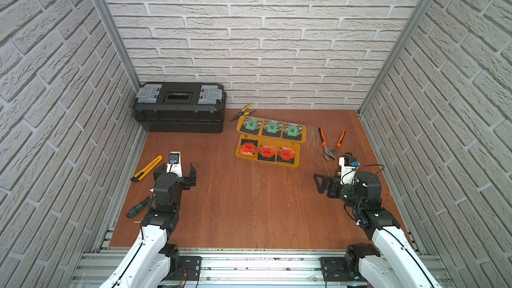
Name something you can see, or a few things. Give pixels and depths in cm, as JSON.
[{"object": "yellow black small pliers", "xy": [245, 111], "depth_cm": 122.3}, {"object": "yellow utility knife", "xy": [149, 167], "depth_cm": 98.8}, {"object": "orange handled groove pliers", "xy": [328, 153], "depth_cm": 104.4}, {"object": "black plastic toolbox", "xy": [171, 107], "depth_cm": 100.7}]
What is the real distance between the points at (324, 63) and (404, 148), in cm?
50.2
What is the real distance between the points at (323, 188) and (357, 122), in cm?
60.8
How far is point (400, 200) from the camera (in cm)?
97.0
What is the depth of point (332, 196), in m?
0.743
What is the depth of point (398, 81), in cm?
98.6
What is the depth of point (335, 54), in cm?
101.6
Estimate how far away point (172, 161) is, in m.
0.693
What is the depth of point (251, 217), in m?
0.872
